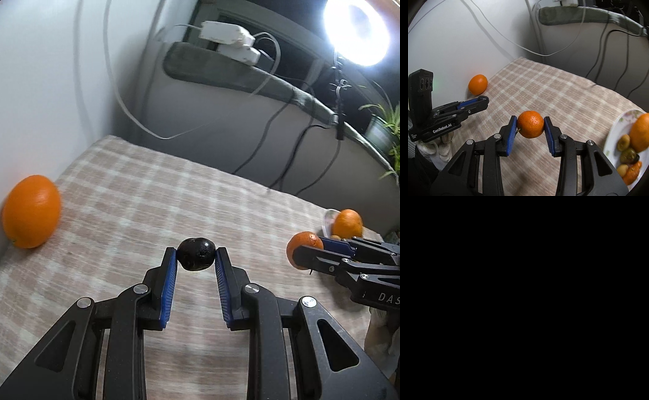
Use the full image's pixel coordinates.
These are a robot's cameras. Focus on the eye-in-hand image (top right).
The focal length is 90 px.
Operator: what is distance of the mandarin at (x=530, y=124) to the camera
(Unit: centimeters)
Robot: 10
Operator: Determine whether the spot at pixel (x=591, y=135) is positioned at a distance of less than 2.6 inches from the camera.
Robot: no
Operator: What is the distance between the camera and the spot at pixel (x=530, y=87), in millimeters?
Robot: 247
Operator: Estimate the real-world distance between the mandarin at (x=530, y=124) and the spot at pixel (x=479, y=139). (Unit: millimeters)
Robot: 160
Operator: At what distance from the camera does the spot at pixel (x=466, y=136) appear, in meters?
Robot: 0.19
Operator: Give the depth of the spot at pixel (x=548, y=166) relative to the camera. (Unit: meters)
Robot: 0.12
